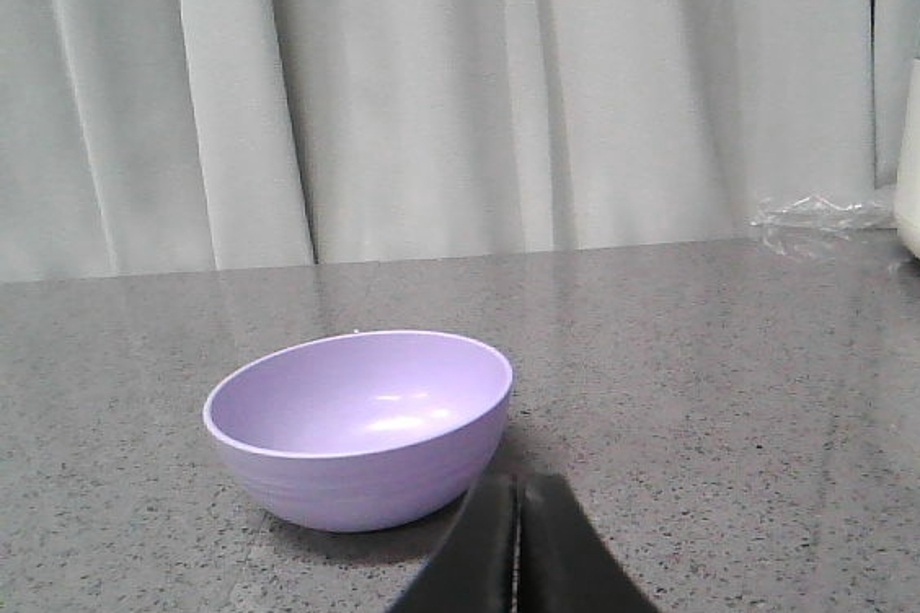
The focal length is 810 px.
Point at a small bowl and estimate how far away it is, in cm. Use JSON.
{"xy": [353, 432], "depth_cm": 40.3}
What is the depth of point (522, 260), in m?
0.776
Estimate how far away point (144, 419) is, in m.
0.475
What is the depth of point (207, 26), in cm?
71.3
